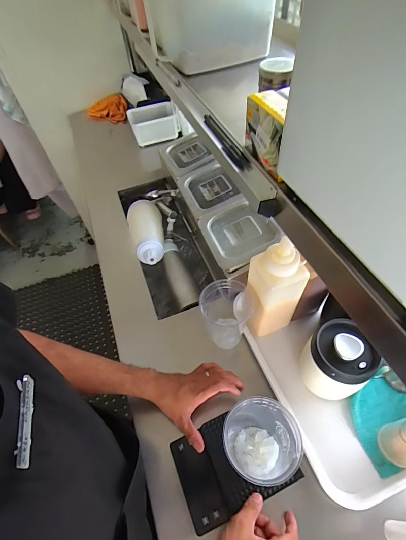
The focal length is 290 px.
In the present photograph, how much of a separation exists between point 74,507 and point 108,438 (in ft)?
0.302

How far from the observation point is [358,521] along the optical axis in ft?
1.667

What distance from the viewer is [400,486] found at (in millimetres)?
431

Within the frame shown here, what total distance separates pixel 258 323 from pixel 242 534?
30.8 centimetres

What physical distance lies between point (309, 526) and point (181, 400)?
1.099ft

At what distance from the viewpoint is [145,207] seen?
0.812m

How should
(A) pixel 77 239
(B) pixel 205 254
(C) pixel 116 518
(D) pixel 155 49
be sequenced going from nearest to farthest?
(C) pixel 116 518 < (D) pixel 155 49 < (B) pixel 205 254 < (A) pixel 77 239

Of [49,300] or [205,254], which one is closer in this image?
[205,254]

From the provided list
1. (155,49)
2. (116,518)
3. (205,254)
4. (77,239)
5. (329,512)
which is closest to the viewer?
(116,518)

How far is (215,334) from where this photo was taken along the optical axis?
0.591 meters

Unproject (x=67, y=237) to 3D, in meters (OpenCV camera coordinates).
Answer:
(-0.831, -0.200, 1.783)

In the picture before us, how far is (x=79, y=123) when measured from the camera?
3.714 ft

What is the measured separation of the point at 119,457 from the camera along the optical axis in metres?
0.404

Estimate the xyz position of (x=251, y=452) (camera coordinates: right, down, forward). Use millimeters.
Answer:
(76, 283, 451)

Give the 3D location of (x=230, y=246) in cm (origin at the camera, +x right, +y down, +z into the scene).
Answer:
(5.9, -5.0, 63.6)

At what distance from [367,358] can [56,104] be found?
129.3 centimetres

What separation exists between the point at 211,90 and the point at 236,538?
720mm

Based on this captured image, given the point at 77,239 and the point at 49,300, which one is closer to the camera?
the point at 49,300

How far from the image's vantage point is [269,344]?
1.950 feet

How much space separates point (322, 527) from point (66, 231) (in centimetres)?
180.9

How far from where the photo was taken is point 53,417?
0.328 m

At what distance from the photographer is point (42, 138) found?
46.81 inches

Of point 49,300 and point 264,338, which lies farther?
point 49,300
